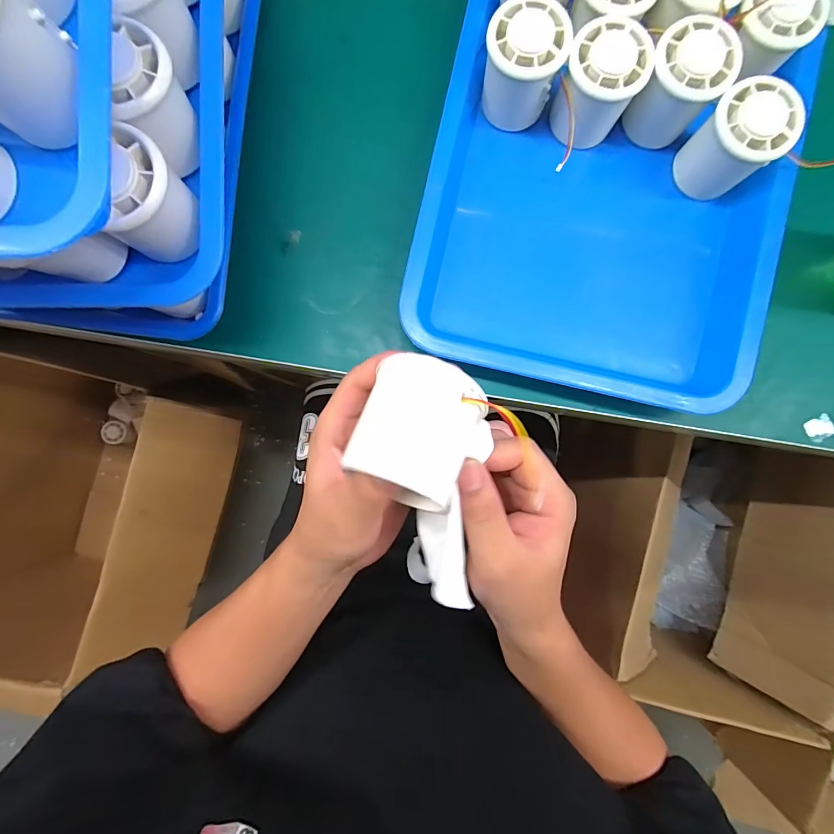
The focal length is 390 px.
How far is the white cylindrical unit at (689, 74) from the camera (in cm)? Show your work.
Edges: (732, 27), (625, 134)
Real span: about 11.1 cm
Span in the image = sqrt((732 - 625)^2 + (134 - 27)^2) = 151 px
Depth = focal length * real span / span in the image = 390 * 11.1 / 151 = 28.7 cm
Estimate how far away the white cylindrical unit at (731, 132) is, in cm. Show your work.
Edges: (787, 82), (691, 199)
Real span: about 11.1 cm
Span in the image = sqrt((787 - 691)^2 + (199 - 82)^2) = 151 px
Depth = focal length * real span / span in the image = 390 * 11.1 / 151 = 28.7 cm
